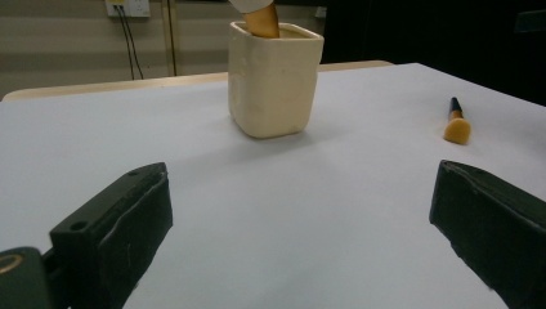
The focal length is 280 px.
<question>the cup, width</question>
<answer>9.7 cm</answer>
<question>From where this photo was taken, how far away is the cup?</question>
<answer>26.3 cm</answer>
